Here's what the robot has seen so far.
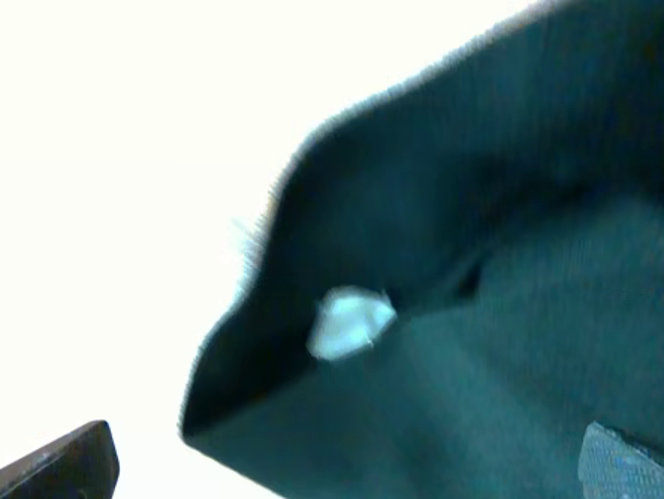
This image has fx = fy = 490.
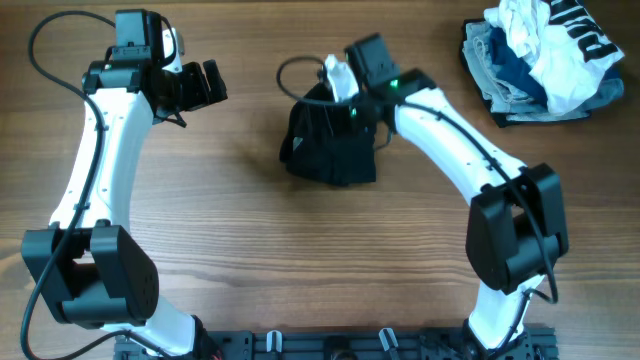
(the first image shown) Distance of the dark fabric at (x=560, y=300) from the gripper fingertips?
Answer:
0.103 m
